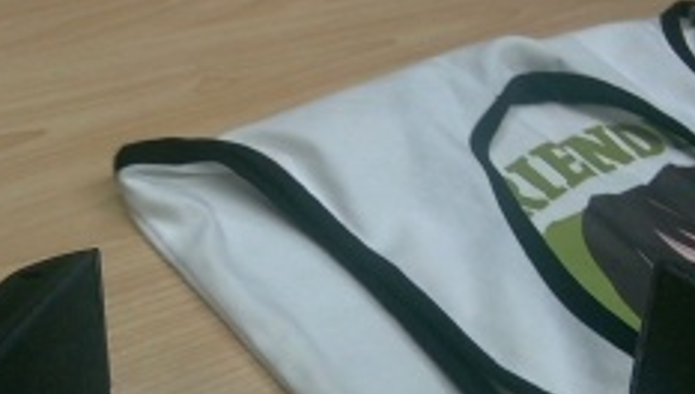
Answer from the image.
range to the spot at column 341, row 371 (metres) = 0.175
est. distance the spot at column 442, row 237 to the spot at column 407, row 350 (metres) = 0.048
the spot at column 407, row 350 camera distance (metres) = 0.185
